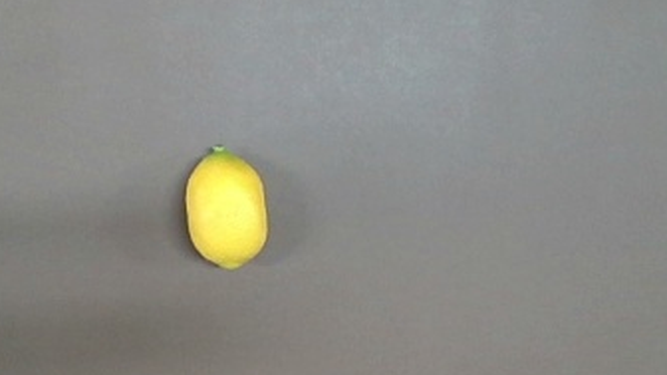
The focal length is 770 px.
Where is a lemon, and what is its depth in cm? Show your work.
Pixel: (225, 189)
Endpoints: (218, 147), (233, 269)
Span in the image = sqrt((233 - 218)**2 + (269 - 147)**2) = 123 px
Actual span ~ 9.2 cm
Distance from the camera = focal length * actual span / span in the image = 770 * 9.2 / 123 = 57.6 cm
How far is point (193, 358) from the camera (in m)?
0.63
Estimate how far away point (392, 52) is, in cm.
59.9
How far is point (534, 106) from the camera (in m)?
0.61
